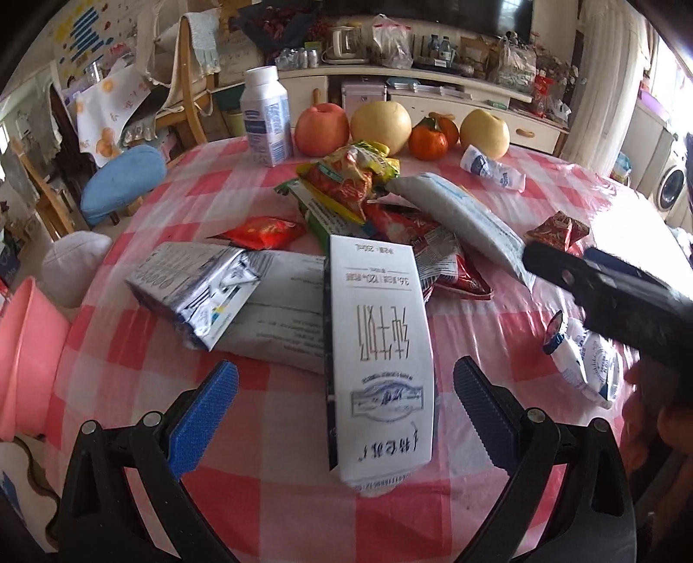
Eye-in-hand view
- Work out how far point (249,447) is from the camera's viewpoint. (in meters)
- 0.132 m.
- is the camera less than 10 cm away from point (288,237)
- No
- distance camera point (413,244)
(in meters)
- Estimated at 0.198 m.
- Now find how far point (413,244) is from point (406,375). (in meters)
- 0.107 m or so.
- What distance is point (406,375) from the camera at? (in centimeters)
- Maybe 12.6 cm.
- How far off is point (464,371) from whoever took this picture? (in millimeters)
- That's 100 mm.
